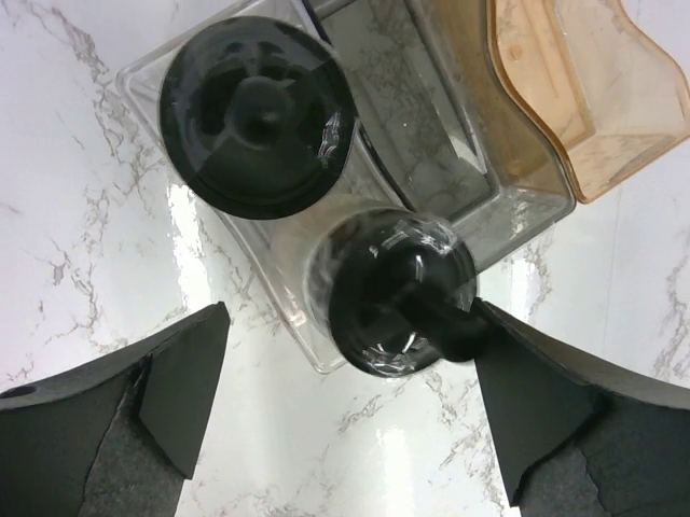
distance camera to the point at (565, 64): 26.9 cm.
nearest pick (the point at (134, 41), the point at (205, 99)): The point at (205, 99).
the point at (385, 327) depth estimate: 15.2 cm.
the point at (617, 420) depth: 6.4 cm.
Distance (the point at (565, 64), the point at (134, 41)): 25.6 cm.
